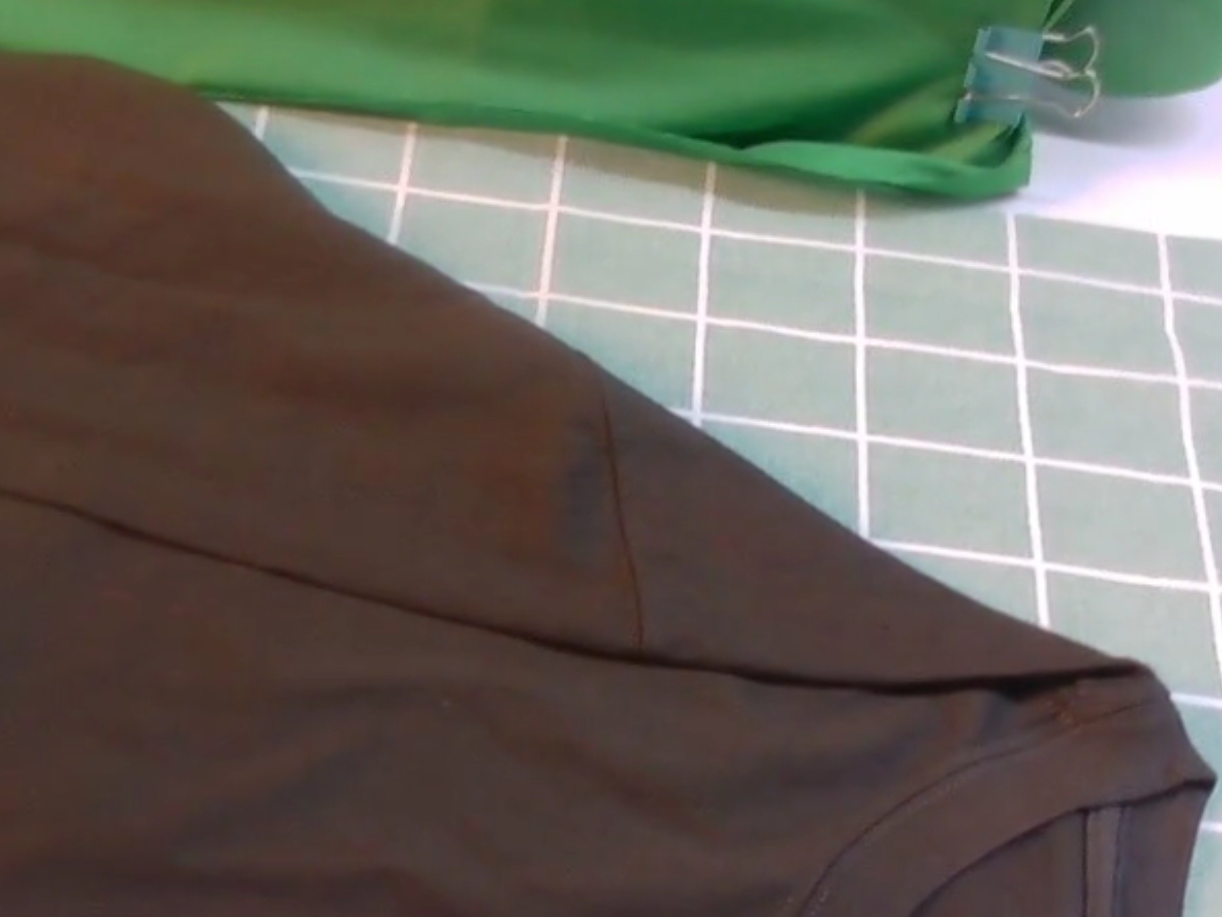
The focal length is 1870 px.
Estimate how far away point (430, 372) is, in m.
0.53
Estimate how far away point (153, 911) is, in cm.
43.7
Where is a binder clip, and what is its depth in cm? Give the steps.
Location: (1031, 73)
Opposite edges: (967, 77), (1097, 77)
Span in the image = 1097 - 967 = 130 px
Actual span ~ 4.1 cm
Distance = focal length * actual span / span in the image = 1870 * 4.1 / 130 = 59.0 cm
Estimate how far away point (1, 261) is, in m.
0.55
